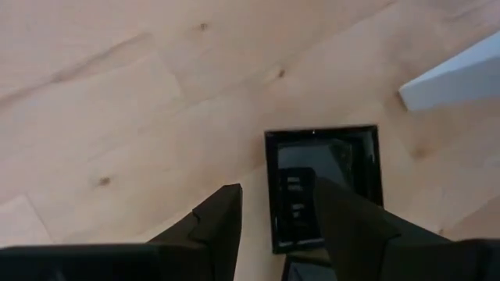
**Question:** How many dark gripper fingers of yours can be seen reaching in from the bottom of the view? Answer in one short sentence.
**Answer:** Two gripper fingers can be seen.

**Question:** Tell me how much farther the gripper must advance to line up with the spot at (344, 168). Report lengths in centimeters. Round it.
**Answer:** The spot at (344, 168) is 3 cm ahead.

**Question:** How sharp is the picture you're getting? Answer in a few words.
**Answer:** Rather soft and slightly blurry.

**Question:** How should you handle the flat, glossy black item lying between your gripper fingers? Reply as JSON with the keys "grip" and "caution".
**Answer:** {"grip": "close the fingers gently on opposite edges", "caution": "avoid pressing on or scratching the shiny surface"}

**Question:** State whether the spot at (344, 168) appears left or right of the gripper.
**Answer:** My answer: right.

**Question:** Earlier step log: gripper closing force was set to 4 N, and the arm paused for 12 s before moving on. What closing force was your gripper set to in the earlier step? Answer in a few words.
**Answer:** 4 N

